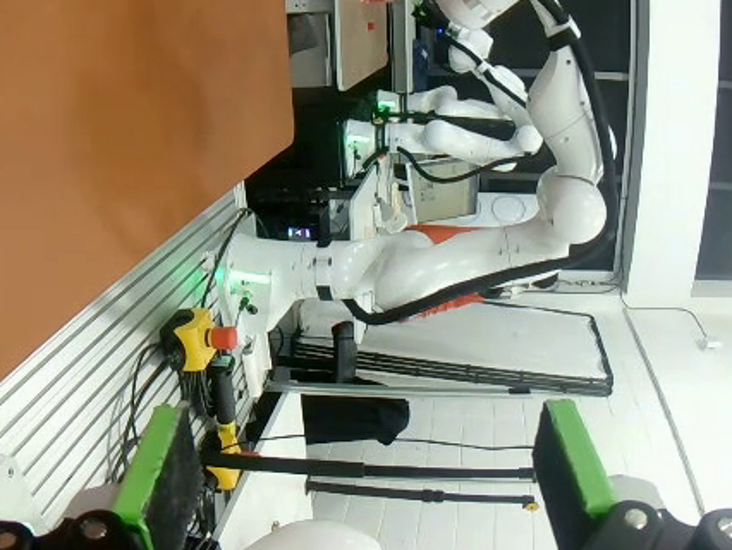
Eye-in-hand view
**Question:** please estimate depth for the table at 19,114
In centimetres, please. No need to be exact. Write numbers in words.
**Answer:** forty-five centimetres

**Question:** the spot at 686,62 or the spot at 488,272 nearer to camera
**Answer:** the spot at 488,272

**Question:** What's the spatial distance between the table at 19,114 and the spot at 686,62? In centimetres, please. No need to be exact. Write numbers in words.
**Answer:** four hundred thirty centimetres

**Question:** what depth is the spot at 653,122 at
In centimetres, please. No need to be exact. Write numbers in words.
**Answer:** three hundred ninety-two centimetres

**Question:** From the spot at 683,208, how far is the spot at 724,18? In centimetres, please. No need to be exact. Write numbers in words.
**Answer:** one hundred forty-three centimetres

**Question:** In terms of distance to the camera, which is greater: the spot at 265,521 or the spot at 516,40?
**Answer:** the spot at 516,40

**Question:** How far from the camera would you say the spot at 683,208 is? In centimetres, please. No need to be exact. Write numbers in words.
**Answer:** four hundred sixteen centimetres

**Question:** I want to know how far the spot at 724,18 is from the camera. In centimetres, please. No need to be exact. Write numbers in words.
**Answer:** three hundred fifty-nine centimetres

